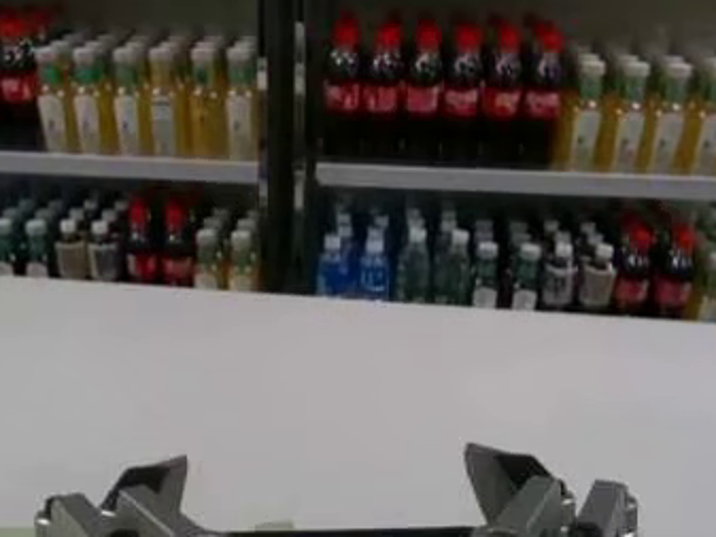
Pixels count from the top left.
Report the depth value at point (264, 107). 4.0 ft
Estimate the distance that separates point (264, 107) and point (290, 342). 2.4 ft
Measure how far point (700, 79) and point (659, 202) are from each other. 1.0 ft
How far off is point (474, 32) from whoever took this picture? 4.2 ft
What depth would a depth sensor at the camera report for point (30, 139)? 4.4 ft
For this image, determine the depth of point (290, 342). 1.9 ft
